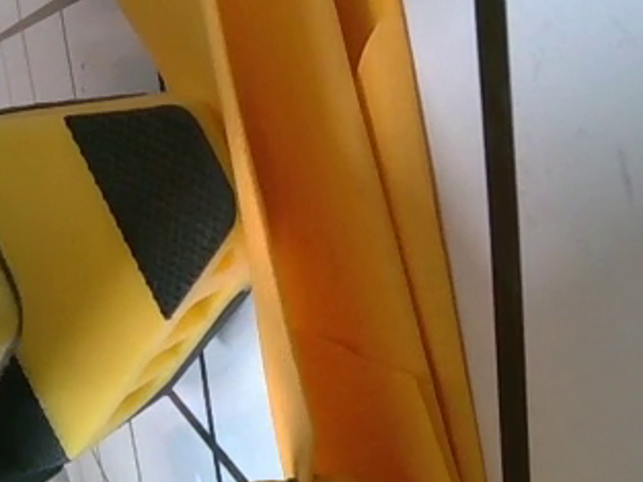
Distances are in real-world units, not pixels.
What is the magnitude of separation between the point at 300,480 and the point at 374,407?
0.01 metres

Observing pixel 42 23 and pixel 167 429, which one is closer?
pixel 167 429

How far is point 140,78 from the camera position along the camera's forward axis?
0.547ft

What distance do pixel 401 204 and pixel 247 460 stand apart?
0.288 feet

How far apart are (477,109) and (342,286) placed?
1.09 inches

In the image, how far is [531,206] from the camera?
0.07 metres

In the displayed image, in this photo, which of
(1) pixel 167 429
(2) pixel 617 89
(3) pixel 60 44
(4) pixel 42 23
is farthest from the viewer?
(4) pixel 42 23

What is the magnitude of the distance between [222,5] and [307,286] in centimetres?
3.4

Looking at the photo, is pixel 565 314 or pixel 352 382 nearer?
pixel 565 314

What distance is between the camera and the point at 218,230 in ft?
0.33

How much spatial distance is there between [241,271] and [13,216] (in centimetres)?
3.3

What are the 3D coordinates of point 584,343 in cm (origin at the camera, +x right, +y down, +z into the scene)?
(2.0, 0.8, 6.3)

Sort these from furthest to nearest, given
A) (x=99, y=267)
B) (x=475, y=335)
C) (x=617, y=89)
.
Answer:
1. (x=99, y=267)
2. (x=475, y=335)
3. (x=617, y=89)

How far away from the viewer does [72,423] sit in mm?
113

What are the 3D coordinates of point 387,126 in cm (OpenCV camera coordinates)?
(0.6, -1.1, 7.8)

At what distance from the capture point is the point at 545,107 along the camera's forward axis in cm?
6.1

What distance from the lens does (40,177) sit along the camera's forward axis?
9.5 centimetres

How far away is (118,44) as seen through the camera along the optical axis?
18.0 cm

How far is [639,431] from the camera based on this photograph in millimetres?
60

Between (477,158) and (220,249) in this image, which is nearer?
(477,158)

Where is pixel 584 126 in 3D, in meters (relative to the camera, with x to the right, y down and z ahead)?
(0.019, -0.008, 0.058)

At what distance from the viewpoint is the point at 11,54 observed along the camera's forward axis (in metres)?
0.38

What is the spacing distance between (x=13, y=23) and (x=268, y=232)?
0.976 feet
